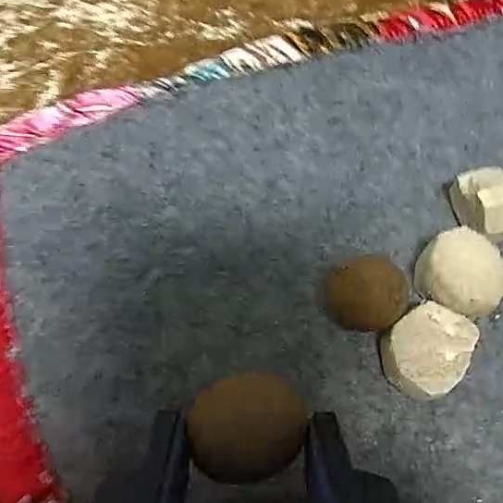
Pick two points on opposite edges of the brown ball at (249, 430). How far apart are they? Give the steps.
True size ≈ 2.4 cm
Endpoints: (238, 373), (259, 480)
Size in pixels = sqrt((259 - 238)^2 + (480 - 373)^2) = 109 px
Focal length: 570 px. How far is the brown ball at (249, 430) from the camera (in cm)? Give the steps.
Distance = focal length * true size / size in pixels = 570 * 2.4 / 109 = 12.6 cm
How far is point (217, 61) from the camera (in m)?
0.21
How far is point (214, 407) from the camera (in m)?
0.12
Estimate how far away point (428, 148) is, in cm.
19.2
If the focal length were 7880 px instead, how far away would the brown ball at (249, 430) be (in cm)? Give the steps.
Distance = focal length * true size / size in pixels = 7880 * 2.4 / 109 = 173.5 cm
